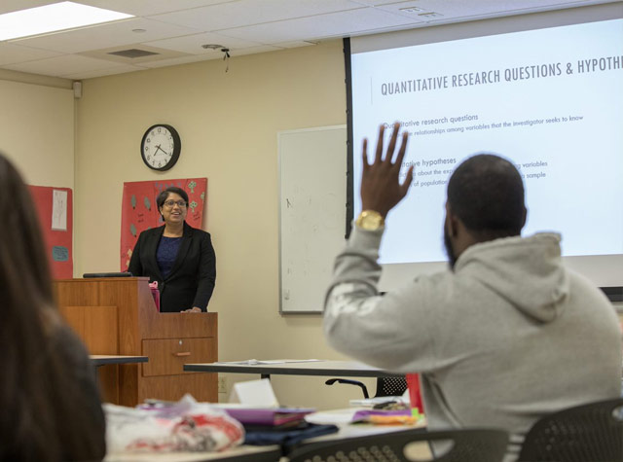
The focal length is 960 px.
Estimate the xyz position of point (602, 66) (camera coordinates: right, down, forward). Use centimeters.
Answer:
(175, -99, 579)

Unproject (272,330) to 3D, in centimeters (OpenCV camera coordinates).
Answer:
(-29, 74, 716)

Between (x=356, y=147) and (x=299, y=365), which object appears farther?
(x=356, y=147)

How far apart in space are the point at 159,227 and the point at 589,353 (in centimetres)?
536

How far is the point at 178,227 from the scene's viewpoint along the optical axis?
22.0ft

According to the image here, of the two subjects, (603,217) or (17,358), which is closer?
(17,358)

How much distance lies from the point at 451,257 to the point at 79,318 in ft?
13.5

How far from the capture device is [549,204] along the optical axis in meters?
5.96

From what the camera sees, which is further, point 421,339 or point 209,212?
point 209,212

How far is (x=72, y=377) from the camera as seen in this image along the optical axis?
1.26 metres

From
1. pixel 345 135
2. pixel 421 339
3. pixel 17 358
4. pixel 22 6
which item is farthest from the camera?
pixel 345 135

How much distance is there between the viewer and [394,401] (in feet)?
9.59

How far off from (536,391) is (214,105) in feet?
19.3

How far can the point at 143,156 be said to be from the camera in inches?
306

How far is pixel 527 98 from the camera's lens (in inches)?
239

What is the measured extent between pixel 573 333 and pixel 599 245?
13.4 ft

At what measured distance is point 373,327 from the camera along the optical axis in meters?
1.83

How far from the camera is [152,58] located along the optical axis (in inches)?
289

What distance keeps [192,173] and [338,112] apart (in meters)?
1.40

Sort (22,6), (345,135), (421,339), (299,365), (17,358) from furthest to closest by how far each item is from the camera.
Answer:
(345,135), (22,6), (299,365), (421,339), (17,358)

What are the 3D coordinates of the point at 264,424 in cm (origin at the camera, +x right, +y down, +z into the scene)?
(-10, 40, 200)

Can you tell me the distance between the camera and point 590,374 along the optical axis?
1905 mm

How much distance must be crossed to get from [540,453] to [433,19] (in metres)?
4.80
